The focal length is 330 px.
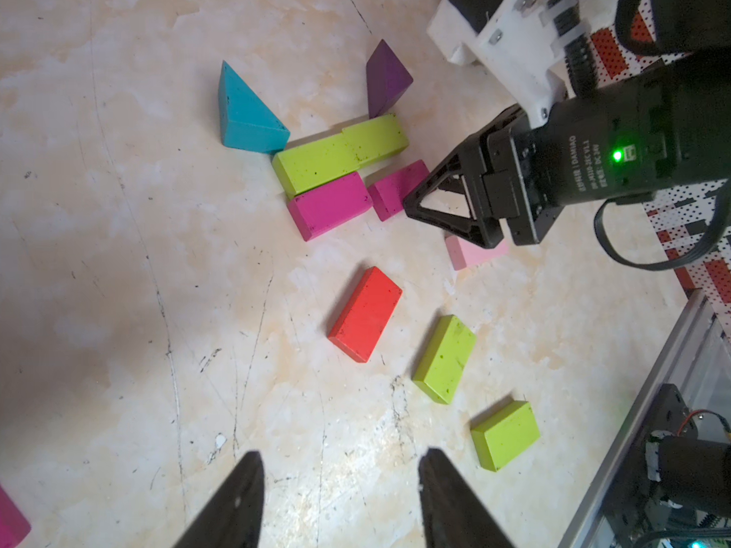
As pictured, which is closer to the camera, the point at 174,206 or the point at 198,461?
the point at 198,461

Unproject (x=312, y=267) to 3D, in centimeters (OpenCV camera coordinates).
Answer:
(-3.9, -0.4, 24.1)

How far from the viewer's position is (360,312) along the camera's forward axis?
0.777 feet

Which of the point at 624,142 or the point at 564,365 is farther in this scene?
the point at 564,365

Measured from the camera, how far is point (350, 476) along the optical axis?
0.224m

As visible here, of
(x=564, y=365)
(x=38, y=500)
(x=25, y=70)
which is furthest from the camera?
(x=564, y=365)

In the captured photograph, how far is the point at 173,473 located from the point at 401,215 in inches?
9.16

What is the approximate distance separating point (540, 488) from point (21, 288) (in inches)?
15.65

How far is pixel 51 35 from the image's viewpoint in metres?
0.188

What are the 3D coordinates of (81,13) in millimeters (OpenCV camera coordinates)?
(-177, -152, 199)

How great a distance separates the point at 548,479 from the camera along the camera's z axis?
313 millimetres

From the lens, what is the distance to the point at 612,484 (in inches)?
13.63

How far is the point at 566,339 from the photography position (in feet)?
1.202

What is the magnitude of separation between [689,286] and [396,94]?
1.850ft

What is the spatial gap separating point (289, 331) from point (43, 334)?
0.130 m

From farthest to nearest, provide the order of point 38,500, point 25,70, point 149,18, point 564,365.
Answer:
1. point 564,365
2. point 149,18
3. point 25,70
4. point 38,500

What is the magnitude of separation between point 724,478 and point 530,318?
202 millimetres

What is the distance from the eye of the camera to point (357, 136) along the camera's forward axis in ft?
0.876

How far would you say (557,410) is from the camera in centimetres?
33.7

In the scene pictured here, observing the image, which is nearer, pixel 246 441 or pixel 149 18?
pixel 246 441

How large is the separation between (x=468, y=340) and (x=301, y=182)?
6.91 inches

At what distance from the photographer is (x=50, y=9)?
0.191 meters

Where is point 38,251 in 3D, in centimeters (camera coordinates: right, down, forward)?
(-17.3, -1.1, 16.5)
